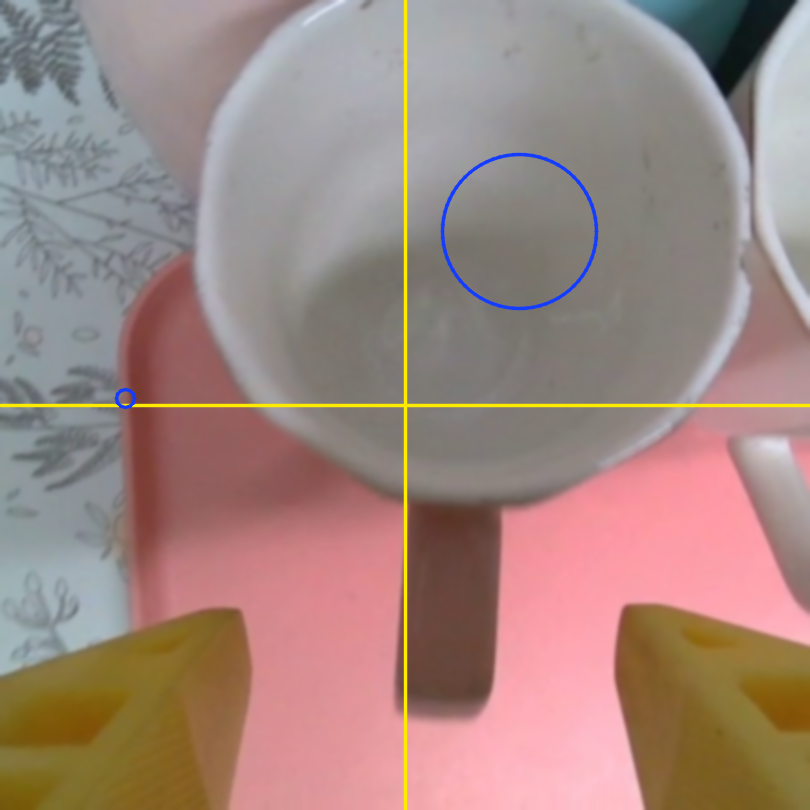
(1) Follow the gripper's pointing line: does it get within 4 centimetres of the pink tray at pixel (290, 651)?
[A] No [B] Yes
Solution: A
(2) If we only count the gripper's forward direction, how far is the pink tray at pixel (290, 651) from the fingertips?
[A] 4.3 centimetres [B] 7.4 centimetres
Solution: B
